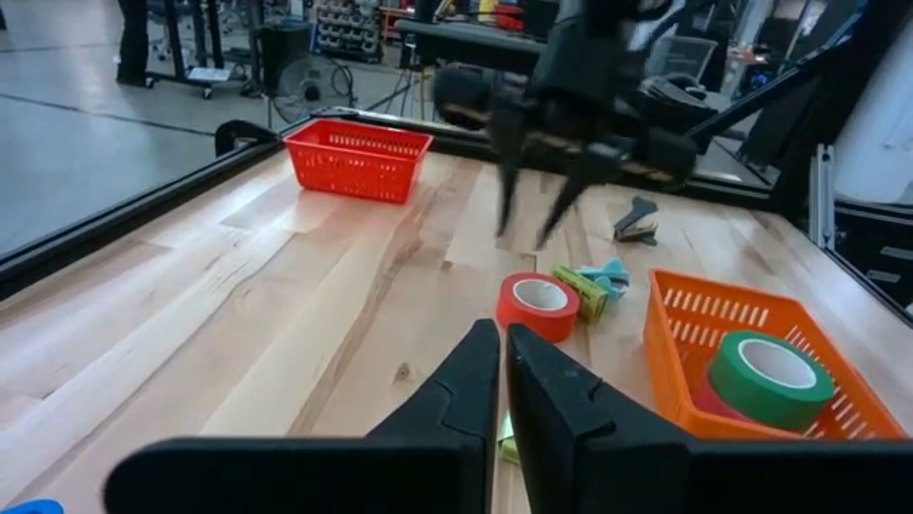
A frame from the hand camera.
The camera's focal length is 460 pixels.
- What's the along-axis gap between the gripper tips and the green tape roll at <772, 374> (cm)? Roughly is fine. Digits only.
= 13
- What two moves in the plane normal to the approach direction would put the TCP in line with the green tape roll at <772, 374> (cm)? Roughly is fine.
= right by 17, down by 9
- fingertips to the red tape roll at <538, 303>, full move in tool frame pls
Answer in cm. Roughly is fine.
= right by 5, down by 9, forward by 21
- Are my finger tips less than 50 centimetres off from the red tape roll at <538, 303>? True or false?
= True.
